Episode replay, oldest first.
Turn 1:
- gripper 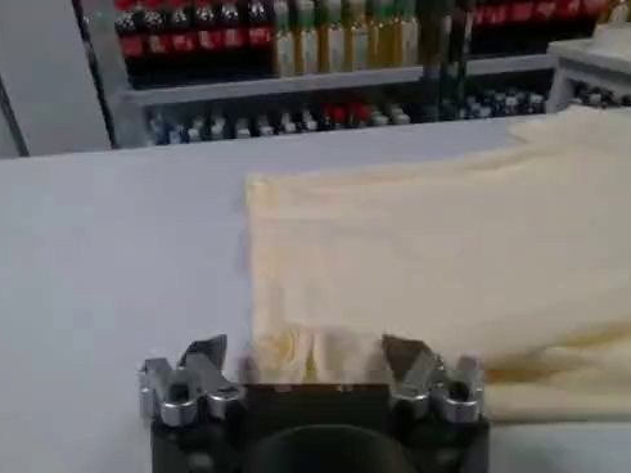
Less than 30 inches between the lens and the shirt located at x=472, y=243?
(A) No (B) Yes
(B)
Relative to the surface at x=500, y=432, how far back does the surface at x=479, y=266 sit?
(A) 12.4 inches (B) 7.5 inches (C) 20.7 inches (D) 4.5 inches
(D)
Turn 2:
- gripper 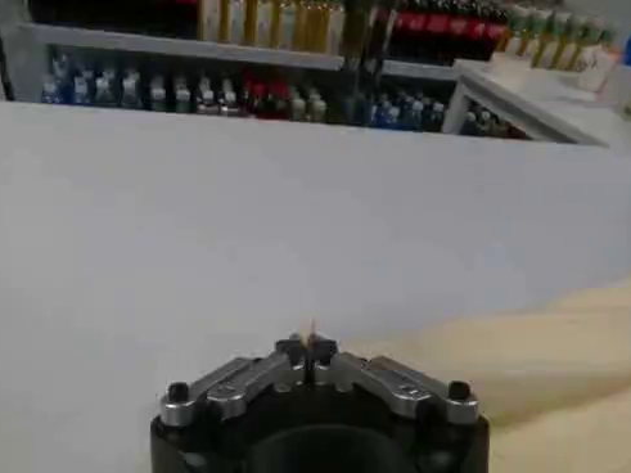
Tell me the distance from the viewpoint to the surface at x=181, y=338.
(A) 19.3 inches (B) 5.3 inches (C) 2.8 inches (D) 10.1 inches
(D)
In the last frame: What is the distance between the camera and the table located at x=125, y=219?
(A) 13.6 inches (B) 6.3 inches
(A)
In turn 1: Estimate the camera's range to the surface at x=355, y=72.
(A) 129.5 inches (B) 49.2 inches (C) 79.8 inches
(B)
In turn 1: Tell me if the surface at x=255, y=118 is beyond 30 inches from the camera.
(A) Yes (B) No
(A)
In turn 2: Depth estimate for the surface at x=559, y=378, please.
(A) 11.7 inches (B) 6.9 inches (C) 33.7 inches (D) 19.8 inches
(A)
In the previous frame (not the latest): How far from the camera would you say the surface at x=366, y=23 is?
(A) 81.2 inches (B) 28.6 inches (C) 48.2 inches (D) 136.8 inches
(C)
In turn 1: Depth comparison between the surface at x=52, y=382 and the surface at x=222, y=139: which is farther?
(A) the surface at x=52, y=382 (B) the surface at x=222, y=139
(B)
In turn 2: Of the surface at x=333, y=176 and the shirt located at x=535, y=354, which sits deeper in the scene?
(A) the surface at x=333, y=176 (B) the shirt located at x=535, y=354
(A)
